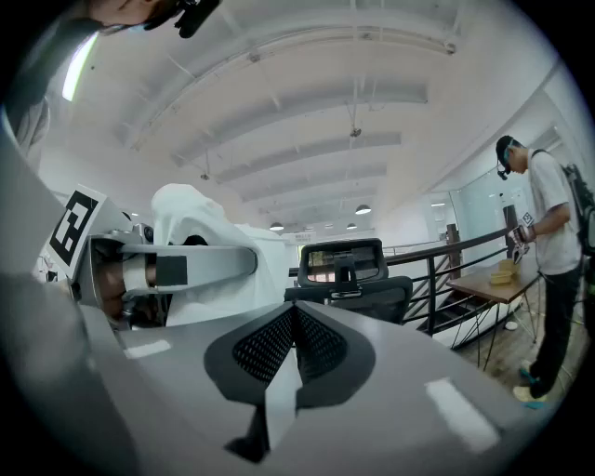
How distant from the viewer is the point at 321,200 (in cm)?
591.7

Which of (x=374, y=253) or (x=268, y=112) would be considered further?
(x=268, y=112)

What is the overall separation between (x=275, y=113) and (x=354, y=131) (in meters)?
1.484

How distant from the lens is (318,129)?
2652 millimetres

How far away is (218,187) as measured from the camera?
4.166m

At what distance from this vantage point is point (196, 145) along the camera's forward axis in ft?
8.025

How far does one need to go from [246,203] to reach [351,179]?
13.717 feet

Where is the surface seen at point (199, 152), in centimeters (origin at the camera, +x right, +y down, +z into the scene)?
(-232.1, -195.3, 268.0)

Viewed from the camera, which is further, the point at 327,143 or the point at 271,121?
the point at 327,143

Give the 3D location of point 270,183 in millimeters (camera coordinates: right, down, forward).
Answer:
(-927, -1775, 4673)

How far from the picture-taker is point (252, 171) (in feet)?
12.388

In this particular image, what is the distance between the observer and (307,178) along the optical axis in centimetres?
460.0

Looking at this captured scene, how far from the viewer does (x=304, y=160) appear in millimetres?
3678

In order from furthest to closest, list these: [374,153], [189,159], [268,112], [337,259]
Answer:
[374,153] → [189,159] → [268,112] → [337,259]

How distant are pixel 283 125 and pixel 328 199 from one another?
150.73 inches

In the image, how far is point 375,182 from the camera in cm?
482.9

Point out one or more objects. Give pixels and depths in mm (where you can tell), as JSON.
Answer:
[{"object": "garment", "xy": [201, 229]}, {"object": "black office chair", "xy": [346, 272], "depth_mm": 414}]

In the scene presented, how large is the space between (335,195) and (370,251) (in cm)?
566.0
